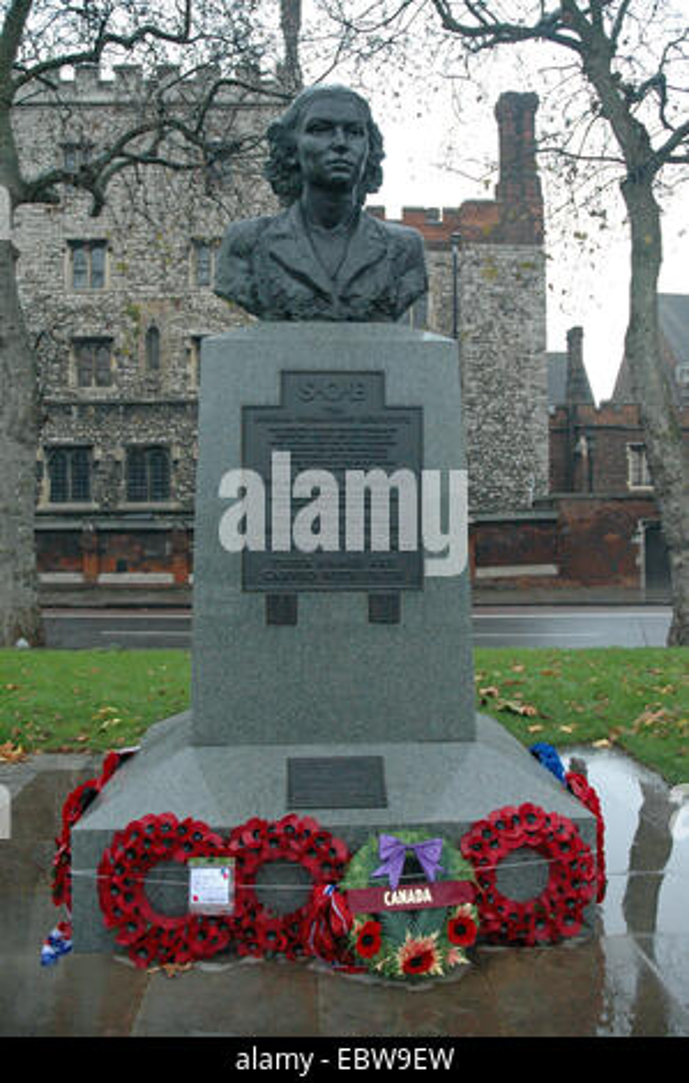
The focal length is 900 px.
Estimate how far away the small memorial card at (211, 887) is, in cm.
348.6
